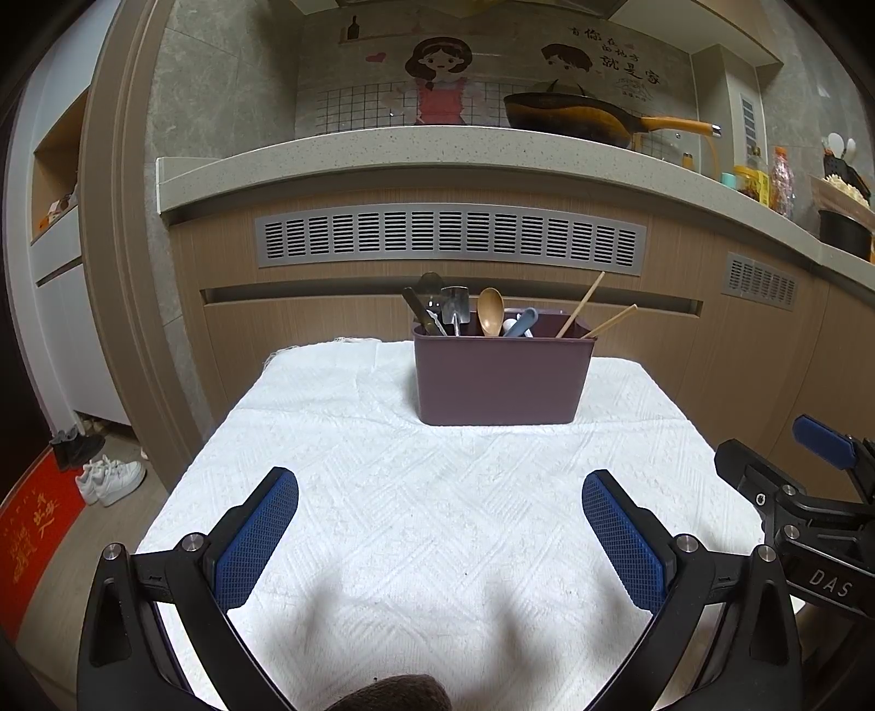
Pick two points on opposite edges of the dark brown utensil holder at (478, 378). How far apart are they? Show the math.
Real span ≈ 17.4 cm
Opposite edges: (415, 368), (588, 368)
Span in pixels = 588 - 415 = 173 px
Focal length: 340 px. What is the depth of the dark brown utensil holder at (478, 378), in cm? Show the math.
Distance = focal length · real span / span in pixels = 340 · 17.4 / 173 = 34.2 cm
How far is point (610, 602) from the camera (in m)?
0.168
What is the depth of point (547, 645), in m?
0.148
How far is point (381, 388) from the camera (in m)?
0.415
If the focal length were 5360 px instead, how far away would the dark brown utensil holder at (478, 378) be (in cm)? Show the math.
Distance = focal length · real span / span in pixels = 5360 · 17.4 / 173 = 539.1 cm
